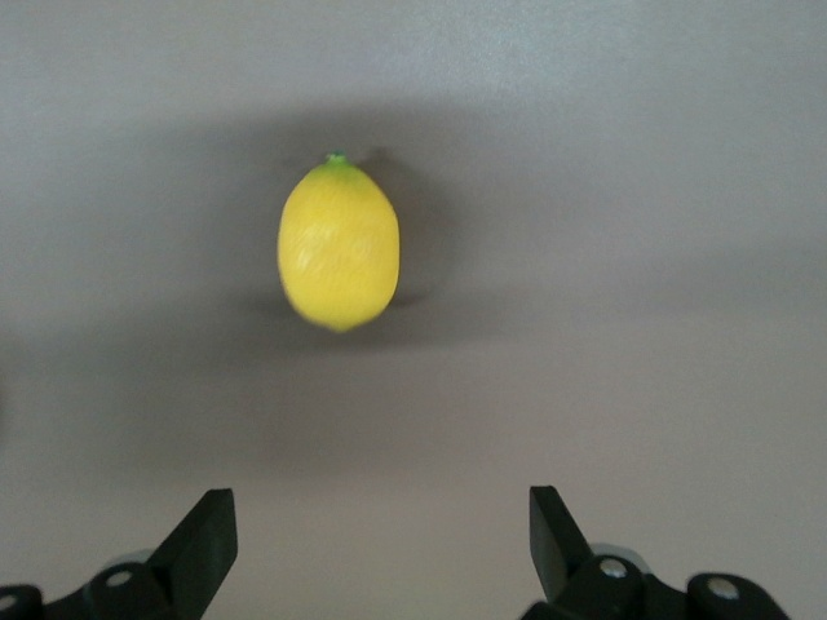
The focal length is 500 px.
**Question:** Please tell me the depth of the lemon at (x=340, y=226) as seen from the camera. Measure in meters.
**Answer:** The depth is 0.246 meters.

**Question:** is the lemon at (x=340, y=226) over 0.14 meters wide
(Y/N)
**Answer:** N

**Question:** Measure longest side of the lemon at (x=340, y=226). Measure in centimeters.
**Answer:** I'd guess 9.6 centimeters.

